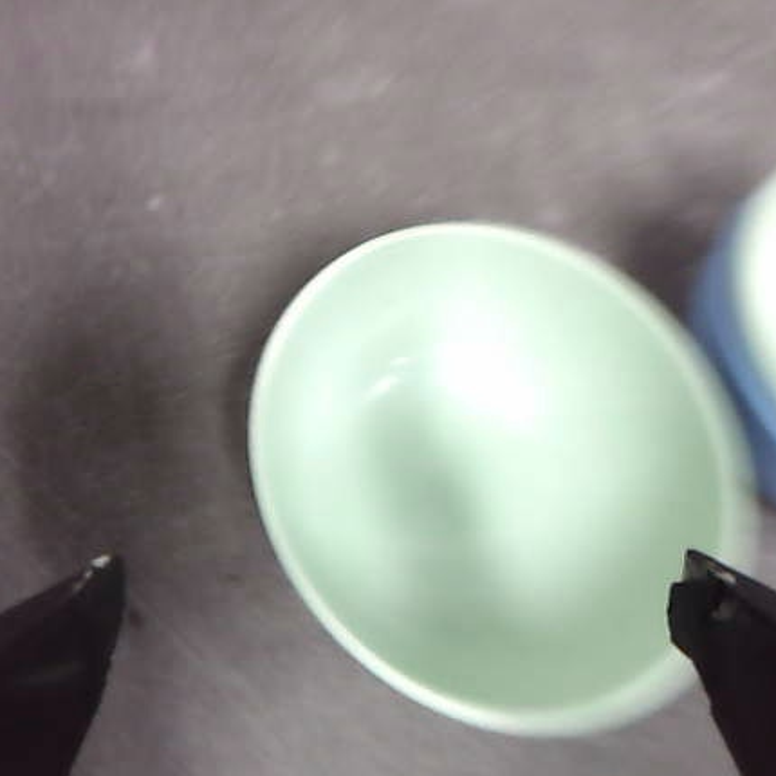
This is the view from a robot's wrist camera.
[request] How far from the tips of my gripper is the top green bowl @ x=495, y=450, in cm?
[reply] I estimate 14.1 centimetres.
